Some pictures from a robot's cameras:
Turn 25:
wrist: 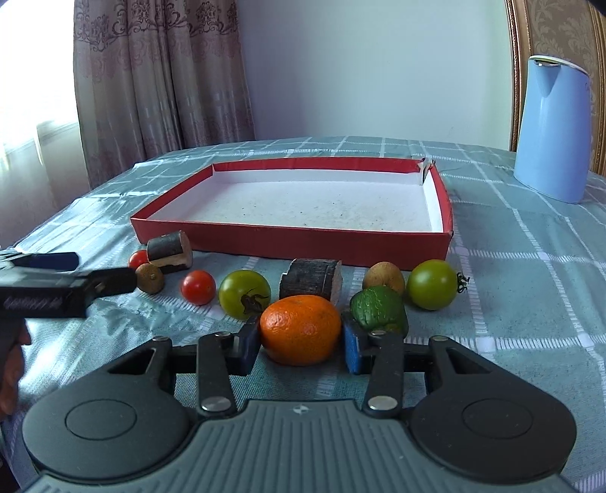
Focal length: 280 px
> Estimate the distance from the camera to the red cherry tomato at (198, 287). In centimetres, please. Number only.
19.5
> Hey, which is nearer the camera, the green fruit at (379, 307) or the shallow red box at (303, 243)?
green fruit
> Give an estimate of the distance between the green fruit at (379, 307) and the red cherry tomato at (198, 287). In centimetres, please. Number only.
12.6
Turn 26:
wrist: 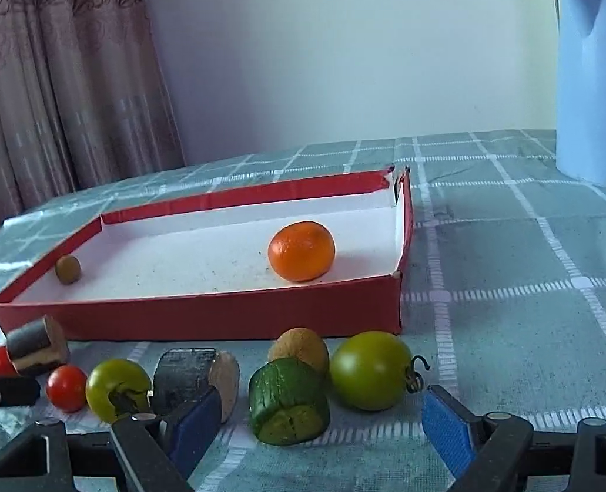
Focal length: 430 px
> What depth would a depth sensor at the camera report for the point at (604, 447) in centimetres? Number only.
6.8
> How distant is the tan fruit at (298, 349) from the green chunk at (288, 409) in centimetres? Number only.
3.7
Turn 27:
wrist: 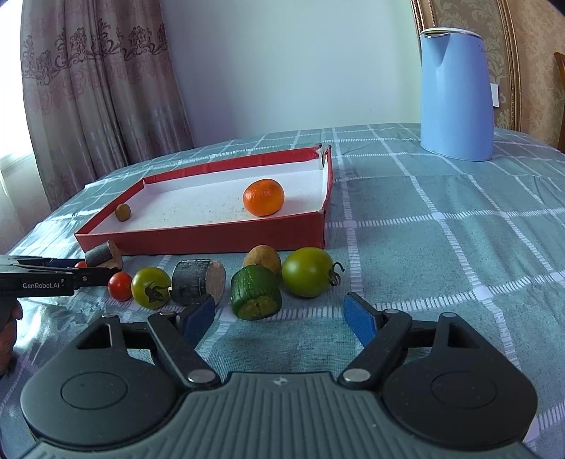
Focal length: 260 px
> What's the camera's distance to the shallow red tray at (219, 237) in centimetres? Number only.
23.0
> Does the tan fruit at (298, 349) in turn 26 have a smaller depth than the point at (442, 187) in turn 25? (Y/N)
Y
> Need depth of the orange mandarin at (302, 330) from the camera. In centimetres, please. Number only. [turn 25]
11.8
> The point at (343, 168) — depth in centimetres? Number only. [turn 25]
36.8
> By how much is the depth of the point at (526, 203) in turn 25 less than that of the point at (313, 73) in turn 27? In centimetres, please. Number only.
68.6
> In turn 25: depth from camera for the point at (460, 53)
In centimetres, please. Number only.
71.9
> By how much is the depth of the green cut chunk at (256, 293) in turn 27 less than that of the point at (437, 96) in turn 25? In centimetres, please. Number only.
70.9
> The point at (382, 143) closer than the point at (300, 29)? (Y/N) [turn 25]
Y
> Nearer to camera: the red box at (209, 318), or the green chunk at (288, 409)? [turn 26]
green chunk
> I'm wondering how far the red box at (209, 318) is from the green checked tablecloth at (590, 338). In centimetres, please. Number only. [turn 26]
20.8
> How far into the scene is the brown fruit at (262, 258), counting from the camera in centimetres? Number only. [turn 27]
19.0
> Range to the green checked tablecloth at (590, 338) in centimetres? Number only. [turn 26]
18.6
